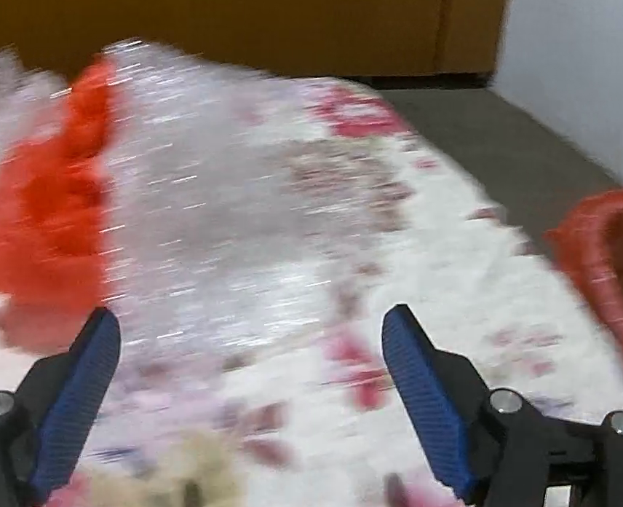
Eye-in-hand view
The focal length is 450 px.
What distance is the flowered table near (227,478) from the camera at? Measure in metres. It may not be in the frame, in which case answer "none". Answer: roughly 0.164 metres
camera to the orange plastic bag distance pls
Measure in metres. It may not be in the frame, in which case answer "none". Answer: roughly 0.184 metres
